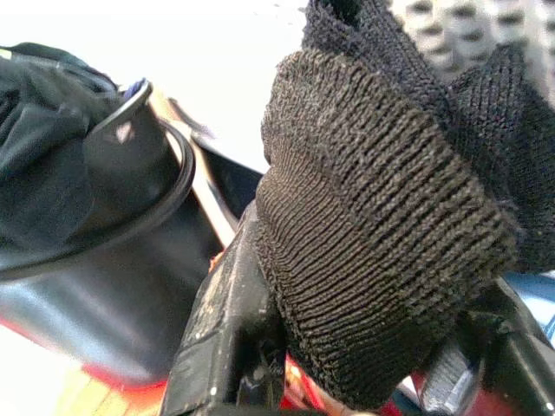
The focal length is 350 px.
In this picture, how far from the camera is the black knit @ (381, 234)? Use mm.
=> 55
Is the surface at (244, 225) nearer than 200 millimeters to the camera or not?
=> Yes
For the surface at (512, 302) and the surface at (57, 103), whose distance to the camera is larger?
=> surface at (57, 103)
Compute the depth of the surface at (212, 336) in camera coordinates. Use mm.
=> 57
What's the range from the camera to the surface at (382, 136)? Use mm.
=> 55
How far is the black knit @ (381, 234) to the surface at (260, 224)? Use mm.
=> 23
